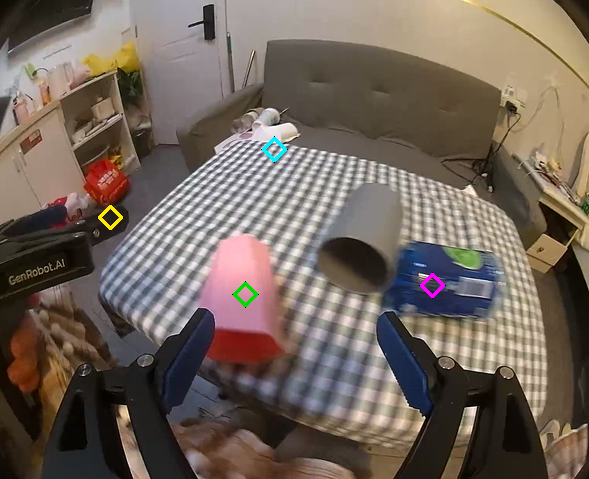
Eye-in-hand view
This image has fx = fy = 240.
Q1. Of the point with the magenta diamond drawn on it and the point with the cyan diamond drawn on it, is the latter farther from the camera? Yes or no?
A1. Yes

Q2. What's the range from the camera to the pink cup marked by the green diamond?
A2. Approximately 15.9 cm

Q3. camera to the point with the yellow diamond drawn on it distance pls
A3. Approximately 11.6 cm

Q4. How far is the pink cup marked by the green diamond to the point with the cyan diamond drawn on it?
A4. Approximately 34.3 cm

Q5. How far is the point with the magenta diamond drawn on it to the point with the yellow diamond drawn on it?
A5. Approximately 23.4 cm

